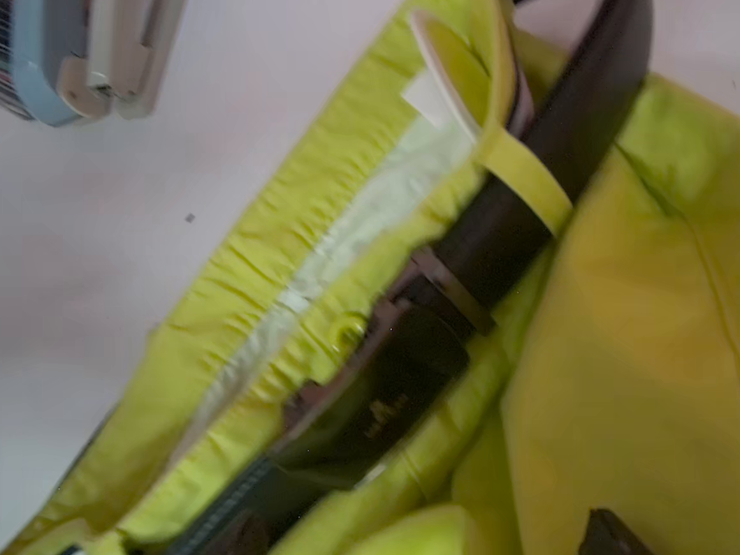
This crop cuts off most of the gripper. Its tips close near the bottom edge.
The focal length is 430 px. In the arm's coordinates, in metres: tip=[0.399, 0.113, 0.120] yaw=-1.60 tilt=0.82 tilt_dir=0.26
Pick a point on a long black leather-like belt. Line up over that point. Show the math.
Long black leather-like belt: at (565, 106)
Going straight down, the gripper lands at: (506, 485)
Error right in the image ≈ 0.038 m
Error up in the image ≈ 0.122 m
Image right, in the arm's axes = (cos(yaw), sin(yaw)) = (cos(-1.60), sin(-1.60)) = (-0.029, -1.000)
Image up, in the arm's axes = (-sin(yaw), cos(yaw)) = (1.000, -0.029)
Move = error right × image right + error up × image up = 0.038 × (-0.029, -1.000) + 0.122 × (1.000, -0.029) = (0.121, -0.042) m
Goal = tip + move = (0.399, 0.113) + (0.121, -0.042) = (0.520, 0.071) m
Length of the move = √(0.121² + (-0.042)²) = 0.128 m
Lined up before the move (within 0.02 m)? 0.128 ≥ 0.02, so no
